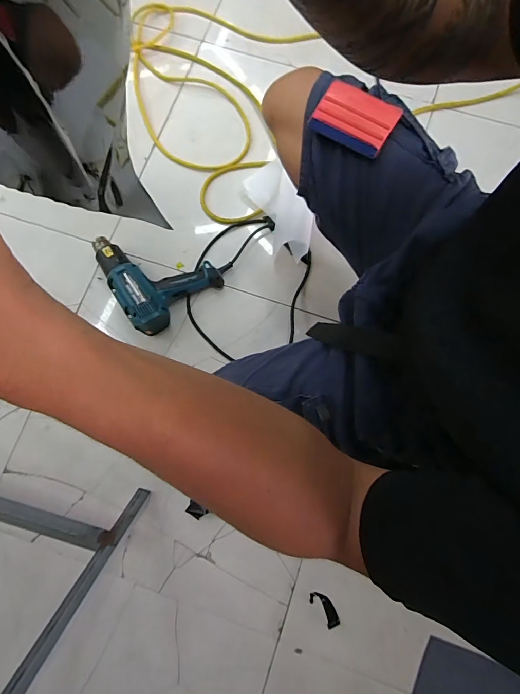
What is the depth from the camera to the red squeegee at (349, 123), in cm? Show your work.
Edges: (319, 101), (389, 135)
Real size parallel to the image plane ≈ 10.0 cm
Apparent size = √((389 - 319)² + (135 - 101)²) = 78 px
Focal length ≈ 360 px
Distance = focal length · real size / apparent size = 360 · 10.0 / 78 = 46.2 cm
